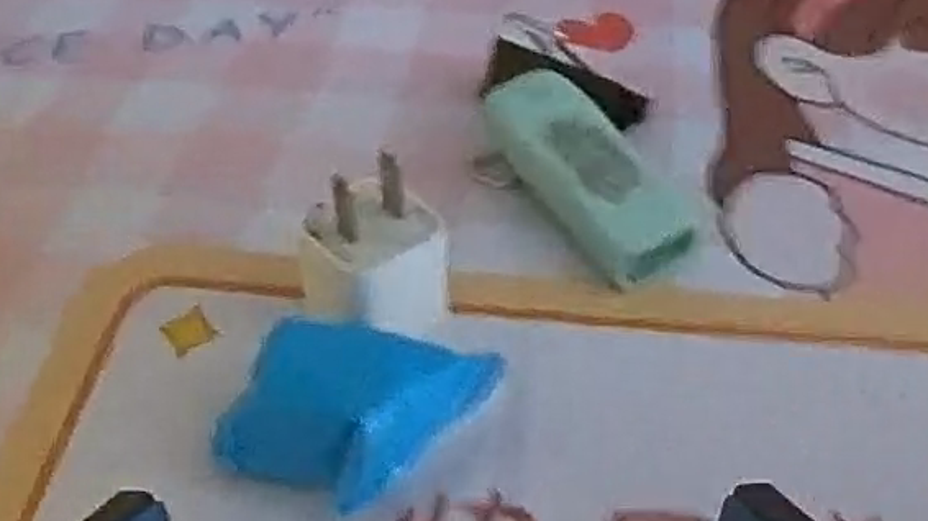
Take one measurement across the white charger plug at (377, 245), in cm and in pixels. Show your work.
Physical span ≈ 3.3 cm
Endpoints: (295, 245), (448, 245)
Span in pixels = 448 - 295 = 153 px
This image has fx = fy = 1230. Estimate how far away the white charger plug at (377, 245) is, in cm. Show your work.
Depth = focal length · physical span / span in pixels = 1230 · 3.3 / 153 = 26.5 cm
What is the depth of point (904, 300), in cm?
28.6
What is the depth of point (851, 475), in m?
0.246
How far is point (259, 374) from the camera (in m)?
0.241
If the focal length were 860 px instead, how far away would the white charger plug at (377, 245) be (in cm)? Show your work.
Depth = focal length · physical span / span in pixels = 860 · 3.3 / 153 = 18.5 cm
